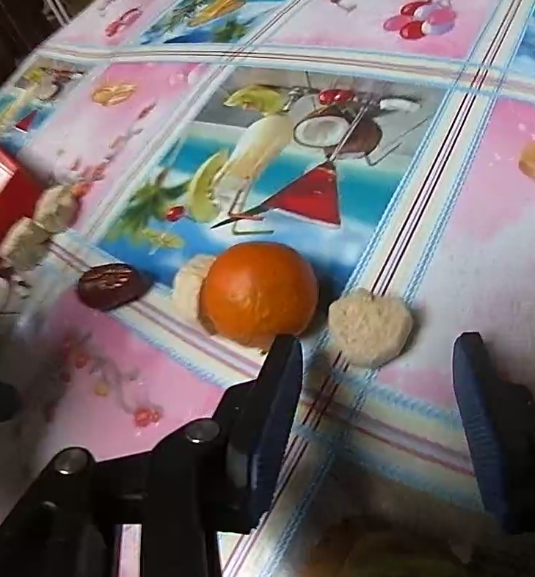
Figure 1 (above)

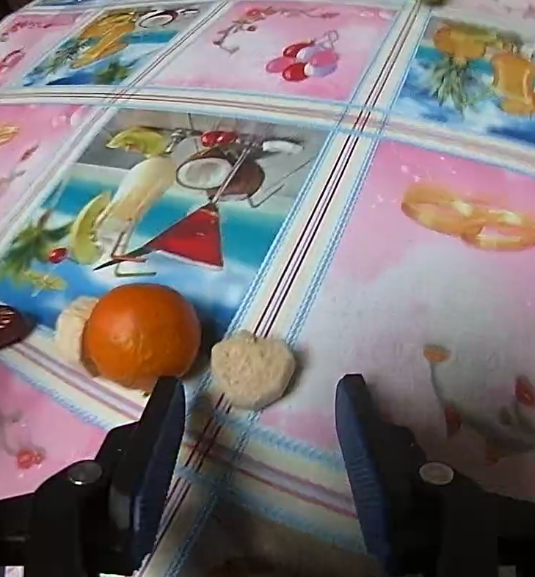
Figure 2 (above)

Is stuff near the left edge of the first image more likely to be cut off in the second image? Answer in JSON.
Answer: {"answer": "yes"}
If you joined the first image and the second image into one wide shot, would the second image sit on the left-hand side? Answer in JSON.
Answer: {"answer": "no"}
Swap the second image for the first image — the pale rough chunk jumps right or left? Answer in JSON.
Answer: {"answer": "right"}
